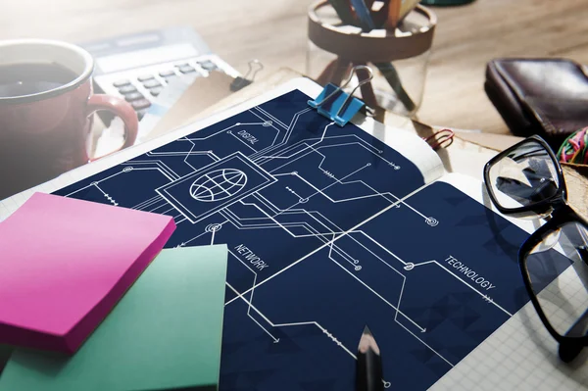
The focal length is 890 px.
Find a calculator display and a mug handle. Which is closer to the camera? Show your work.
Calculator display: pixel (146, 57), depth ≈ 78.2 cm
Mug handle: pixel (120, 112), depth ≈ 63.0 cm
Comparison: 63.0 < 78.2
Closer to the camera: mug handle
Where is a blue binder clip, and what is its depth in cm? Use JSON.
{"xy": [340, 99], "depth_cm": 64.9}
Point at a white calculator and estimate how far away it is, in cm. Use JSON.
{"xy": [151, 64], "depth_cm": 76.9}
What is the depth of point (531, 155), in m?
0.620
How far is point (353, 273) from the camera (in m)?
0.528
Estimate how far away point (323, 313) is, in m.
0.508
